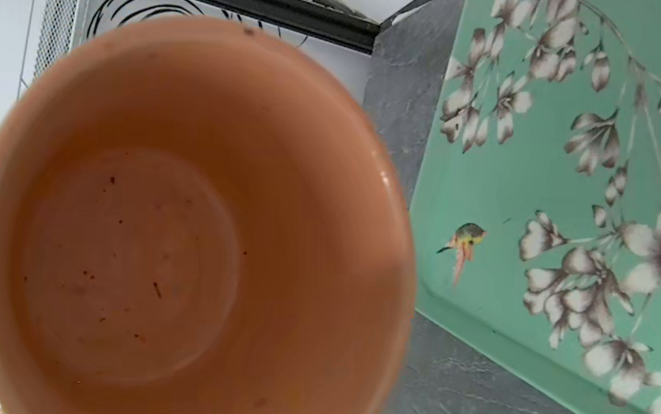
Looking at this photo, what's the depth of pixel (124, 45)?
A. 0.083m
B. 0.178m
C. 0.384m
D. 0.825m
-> A.
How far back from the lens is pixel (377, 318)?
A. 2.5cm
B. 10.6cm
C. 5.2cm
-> B.
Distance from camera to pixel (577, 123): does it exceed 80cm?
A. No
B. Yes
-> A.
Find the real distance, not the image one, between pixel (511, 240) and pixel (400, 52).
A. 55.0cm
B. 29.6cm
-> B.
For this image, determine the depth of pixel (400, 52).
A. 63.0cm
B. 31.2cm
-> A.
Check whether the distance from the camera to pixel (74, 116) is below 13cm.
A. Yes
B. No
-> A.
